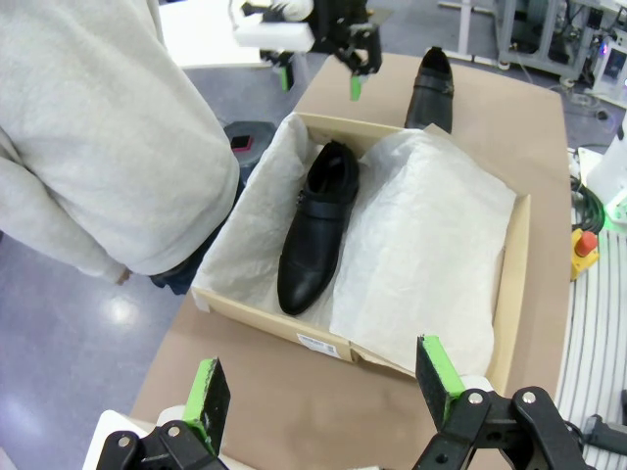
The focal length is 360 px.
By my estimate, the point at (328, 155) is 22.0 inches from the camera.
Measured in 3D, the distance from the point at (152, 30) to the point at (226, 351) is 20.2 inches.
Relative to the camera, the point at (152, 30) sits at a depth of 17.6 inches.
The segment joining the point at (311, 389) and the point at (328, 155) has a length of 14.0 inches.
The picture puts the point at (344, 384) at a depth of 18.2 inches.
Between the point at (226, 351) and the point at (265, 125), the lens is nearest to the point at (226, 351).
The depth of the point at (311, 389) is 18.3 inches.
